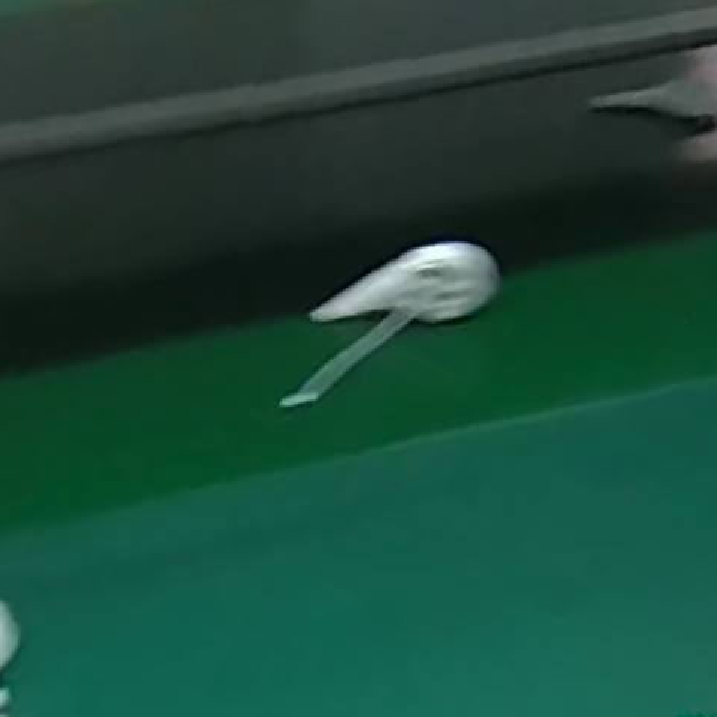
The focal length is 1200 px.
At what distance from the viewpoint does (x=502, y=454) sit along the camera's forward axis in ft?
2.040

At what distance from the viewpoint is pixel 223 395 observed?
725 millimetres

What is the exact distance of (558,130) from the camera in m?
1.237

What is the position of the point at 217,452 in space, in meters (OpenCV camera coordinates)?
(-0.085, 0.057, 0.730)

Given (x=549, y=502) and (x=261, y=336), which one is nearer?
(x=549, y=502)

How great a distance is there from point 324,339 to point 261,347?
0.129 feet

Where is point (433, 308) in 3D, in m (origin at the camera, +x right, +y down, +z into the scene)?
(0.042, -0.029, 0.677)

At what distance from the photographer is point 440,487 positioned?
613mm

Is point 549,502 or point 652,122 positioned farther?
point 652,122

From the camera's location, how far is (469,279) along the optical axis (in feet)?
2.215

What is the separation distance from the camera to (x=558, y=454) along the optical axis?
24.64 inches

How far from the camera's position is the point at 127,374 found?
0.736 m

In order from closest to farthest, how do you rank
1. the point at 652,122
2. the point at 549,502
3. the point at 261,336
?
the point at 549,502 → the point at 261,336 → the point at 652,122

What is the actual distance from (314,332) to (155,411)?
0.112 m

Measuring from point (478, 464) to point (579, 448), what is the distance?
0.180 ft

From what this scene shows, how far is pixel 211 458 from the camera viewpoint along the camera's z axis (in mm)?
733

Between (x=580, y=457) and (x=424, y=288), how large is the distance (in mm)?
128

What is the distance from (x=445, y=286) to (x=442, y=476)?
0.116 metres

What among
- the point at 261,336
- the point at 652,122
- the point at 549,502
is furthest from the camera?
the point at 652,122

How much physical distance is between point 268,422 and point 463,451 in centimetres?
14.9

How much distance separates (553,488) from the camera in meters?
0.627

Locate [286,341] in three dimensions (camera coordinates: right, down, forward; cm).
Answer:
(-4.2, -1.0, 71.4)
